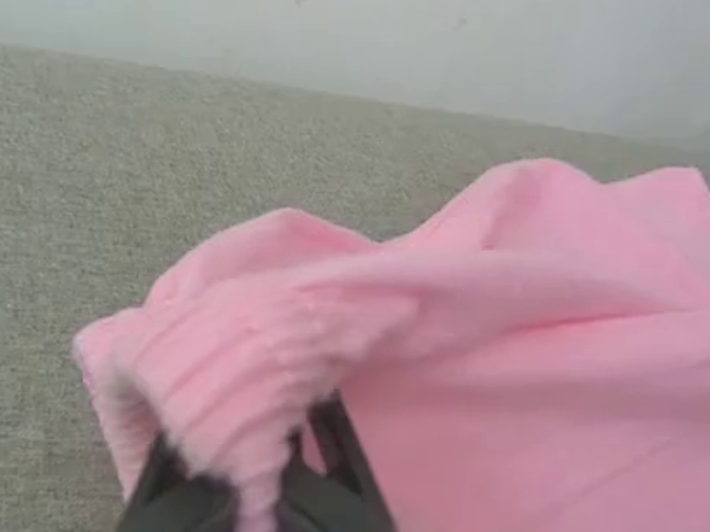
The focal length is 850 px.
[request] how far away is point (78, 135) from point (54, 344)
In centimetres, please. Just the number.
[reply] 11
[request] When you look at this photo, can you tell me which of the two, point (54, 344) or point (259, 59), is positioned farther away from the camera that took it?
[reply] point (259, 59)
[request] Estimate the camera's range to point (318, 145). In centimetres, please. Just the number.
[reply] 34
[request] Tell me which of point (380, 54) and point (78, 135) sits nearer to the lens.
[reply] point (78, 135)
[request] How far are point (318, 145) and point (259, 59) from each other in centimetres? Just the number.
[reply] 18
[request] What distance is point (512, 9) from the camera at in centimetres? Just the number.
[reply] 52
